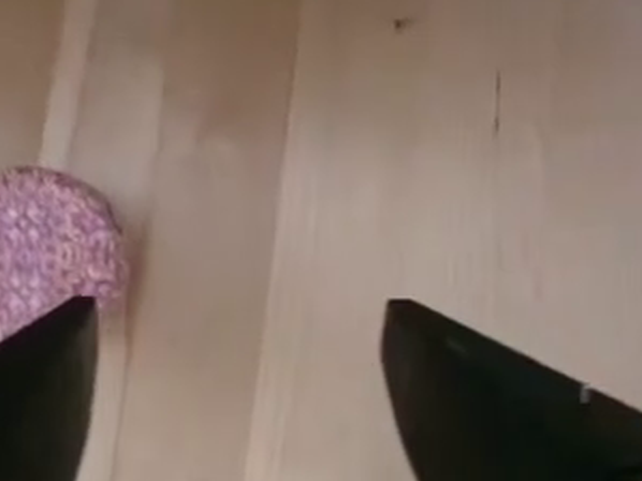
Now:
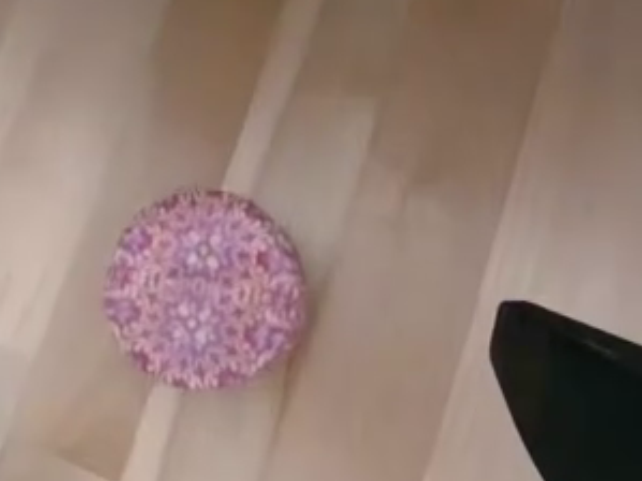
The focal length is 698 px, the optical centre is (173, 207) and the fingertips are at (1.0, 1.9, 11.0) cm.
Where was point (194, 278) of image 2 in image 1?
[19, 250]
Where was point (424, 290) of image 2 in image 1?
[230, 222]
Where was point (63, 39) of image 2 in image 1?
out of view
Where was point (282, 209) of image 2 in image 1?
[92, 172]
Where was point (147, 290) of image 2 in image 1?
out of view
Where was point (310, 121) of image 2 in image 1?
[108, 87]
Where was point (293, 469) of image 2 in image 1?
[145, 403]
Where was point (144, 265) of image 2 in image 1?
out of view
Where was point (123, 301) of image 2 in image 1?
out of view
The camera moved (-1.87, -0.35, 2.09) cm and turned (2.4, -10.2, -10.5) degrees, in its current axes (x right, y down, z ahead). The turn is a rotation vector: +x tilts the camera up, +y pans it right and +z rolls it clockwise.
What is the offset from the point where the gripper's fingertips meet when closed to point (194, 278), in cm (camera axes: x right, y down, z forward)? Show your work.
Match in image 1: (19, 250)
Lens distortion: small
Without the rotation = (19, 250) rotated by (-2.4, 10.2, 10.5) degrees = (137, 261)
Parallax in x = 137 - 194 = -57 px
Pixels from centre = 137 - 173 = -36 px
Depth = (focal length * move right - pixels from centre * move ahead) / parallax = (698 * (-1.87) - (-36) * 2.09) / (-57) = (-1305.26 - (-75.24)) / (-57) = -1230.02 / (-57) = 21.6 cm
Right of the camera = (x - centre x) * depth / focal length = (194 - 173) * 21.6 / 698 = 0.6 cm
Down from the camera = (y - centre y) * depth / focal length = (278 - 207) * 21.6 / 698 = 2.2 cm
Offset = (right, down, depth) - fingertips = (0.6, 2.2, 21.6) - (1.0, 1.9, 11.0) = (-0.4, 0.3, 10.6) cm
Would the fingertips close on that exact spot? no
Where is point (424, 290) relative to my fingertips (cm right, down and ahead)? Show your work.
Match in image 1: (230, 222)
Lens distortion: small
Without the rotation = (230, 222) rotated by (-2.4, 10.2, 10.5) degrees = (351, 274)
Parallax in x = 351 - 424 = -73 px
Pixels from centre = 351 - 173 = 178 px
Depth = (focal length * move right - pixels from centre * move ahead) / parallax = (698 * (-1.87) - 178 * 2.09) / (-73) = (-1305.26 - 372.02) / (-73) = -1677.28 / (-73) = 23.0 cm
Right of the camera = (x - centre x) * depth / focal length = (424 - 173) * 23.0 / 698 = 8.3 cm
Down from the camera = (y - centre y) * depth / focal length = (290 - 207) * 23.0 / 698 = 2.7 cm
Offset = (right, down, depth) - fingertips = (8.3, 2.7, 23.0) - (1.0, 1.9, 11.0) = (7.3, 0.8, 12.0) cm
Would the fingertips close on that exact spot? no
